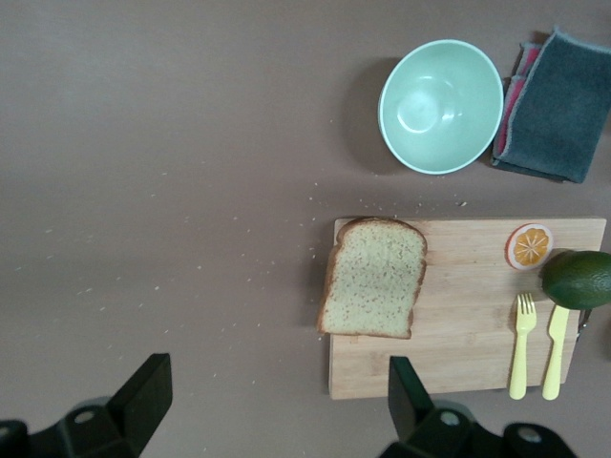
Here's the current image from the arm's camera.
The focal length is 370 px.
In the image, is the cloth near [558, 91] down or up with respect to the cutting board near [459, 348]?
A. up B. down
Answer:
A.
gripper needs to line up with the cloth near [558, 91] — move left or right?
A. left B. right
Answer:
B.
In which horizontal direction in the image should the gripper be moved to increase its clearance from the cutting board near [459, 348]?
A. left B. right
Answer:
A.
